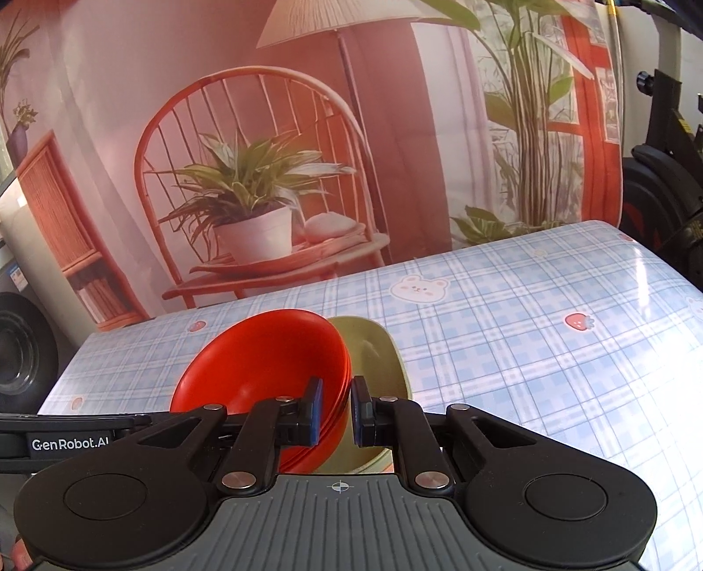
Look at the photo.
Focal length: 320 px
1. Check if pixel (x=319, y=276) is closer to camera than the red bowls seen at (x=264, y=356). True or false?
false
2. Depth estimate for the green plates, please. Answer in metres. No need to be exact.
0.25
3. Checking: how far is pixel (x=581, y=105) from pixel (x=144, y=519) in metres? No need to be exact.
0.68
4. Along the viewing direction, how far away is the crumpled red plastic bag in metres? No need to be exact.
no crumpled red plastic bag in view
